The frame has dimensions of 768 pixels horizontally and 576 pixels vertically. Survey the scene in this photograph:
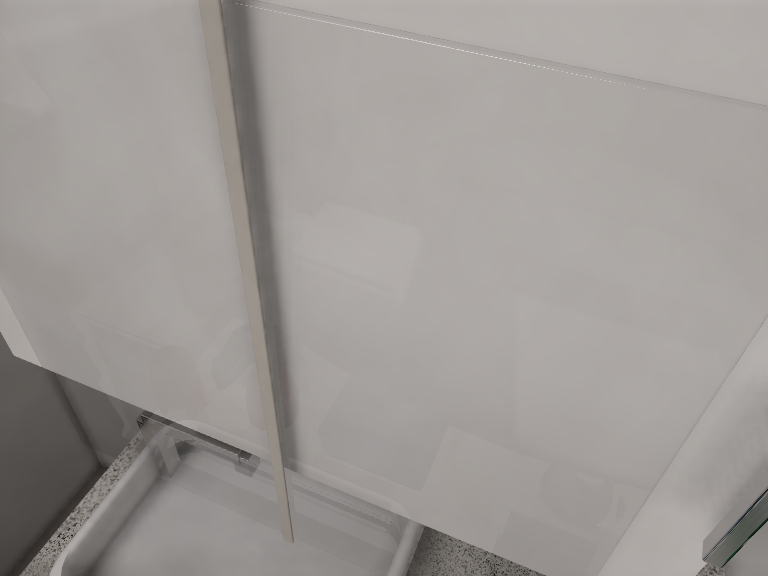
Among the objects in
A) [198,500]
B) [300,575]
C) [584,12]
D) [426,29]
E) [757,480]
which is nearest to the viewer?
[584,12]

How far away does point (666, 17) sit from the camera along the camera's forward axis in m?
0.302

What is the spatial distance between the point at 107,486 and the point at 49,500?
0.897m

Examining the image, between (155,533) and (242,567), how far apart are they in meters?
0.162

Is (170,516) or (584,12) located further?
(170,516)

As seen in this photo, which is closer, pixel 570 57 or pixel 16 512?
pixel 570 57

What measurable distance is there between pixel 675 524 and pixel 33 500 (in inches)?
70.69

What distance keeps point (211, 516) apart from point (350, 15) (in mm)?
949

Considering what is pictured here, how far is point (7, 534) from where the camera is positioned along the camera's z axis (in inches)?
68.27

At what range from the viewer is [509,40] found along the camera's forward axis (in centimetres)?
33.7

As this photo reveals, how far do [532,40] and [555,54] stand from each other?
1.4 centimetres

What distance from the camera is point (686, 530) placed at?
541 mm

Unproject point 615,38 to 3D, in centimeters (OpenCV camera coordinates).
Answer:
(11.4, -12.3, 31.6)

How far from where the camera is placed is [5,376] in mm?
1562

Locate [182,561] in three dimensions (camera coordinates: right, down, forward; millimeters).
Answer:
(-326, 442, 1035)

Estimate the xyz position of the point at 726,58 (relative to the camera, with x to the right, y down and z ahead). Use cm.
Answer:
(16.2, -10.9, 30.3)

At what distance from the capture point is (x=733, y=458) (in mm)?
467

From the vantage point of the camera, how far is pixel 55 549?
1.059m

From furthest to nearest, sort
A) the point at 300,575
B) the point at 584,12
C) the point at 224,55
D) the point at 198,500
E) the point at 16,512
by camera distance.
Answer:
the point at 16,512 > the point at 198,500 > the point at 300,575 > the point at 224,55 > the point at 584,12

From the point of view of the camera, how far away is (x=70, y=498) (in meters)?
1.945

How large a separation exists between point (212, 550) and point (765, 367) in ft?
2.993

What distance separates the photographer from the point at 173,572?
1.021m
